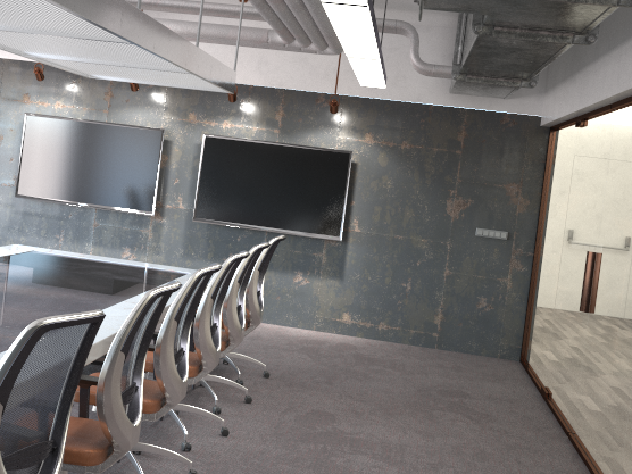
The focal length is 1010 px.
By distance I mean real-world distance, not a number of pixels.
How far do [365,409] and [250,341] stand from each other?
2.39 metres

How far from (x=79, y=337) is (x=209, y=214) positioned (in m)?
7.45

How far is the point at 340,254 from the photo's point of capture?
35.6 ft

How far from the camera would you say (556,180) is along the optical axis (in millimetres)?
9888

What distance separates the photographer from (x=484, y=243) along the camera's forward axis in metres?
10.7

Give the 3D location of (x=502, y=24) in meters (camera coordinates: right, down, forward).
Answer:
(1.08, -1.23, 5.91)

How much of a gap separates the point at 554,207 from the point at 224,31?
11.6 ft

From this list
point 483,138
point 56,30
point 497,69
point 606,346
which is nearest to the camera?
point 56,30

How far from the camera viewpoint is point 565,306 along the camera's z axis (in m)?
8.53

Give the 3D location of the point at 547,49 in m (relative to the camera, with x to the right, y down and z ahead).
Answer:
(1.51, -1.24, 6.73)

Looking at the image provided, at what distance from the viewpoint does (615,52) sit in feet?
23.0

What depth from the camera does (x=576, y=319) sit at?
7953mm

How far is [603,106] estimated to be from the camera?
771 cm

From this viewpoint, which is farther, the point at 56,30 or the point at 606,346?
the point at 606,346

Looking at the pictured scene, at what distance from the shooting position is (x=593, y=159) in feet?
26.4

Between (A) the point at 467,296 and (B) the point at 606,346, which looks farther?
(A) the point at 467,296

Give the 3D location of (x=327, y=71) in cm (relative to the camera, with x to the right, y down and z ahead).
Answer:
(13, -177, 1074)

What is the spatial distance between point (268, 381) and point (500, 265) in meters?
3.59

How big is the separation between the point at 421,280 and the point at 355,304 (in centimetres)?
74

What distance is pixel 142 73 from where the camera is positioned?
26.1 ft

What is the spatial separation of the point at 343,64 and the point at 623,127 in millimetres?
4212

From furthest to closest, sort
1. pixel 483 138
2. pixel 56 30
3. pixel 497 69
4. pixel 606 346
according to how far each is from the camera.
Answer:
pixel 483 138 > pixel 497 69 > pixel 606 346 > pixel 56 30
